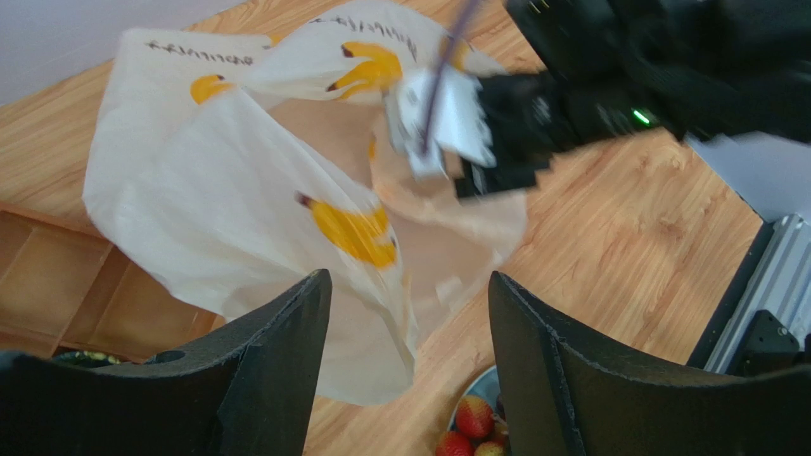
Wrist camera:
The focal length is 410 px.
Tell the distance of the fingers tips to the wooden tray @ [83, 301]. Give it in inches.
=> approx. 12.2 in
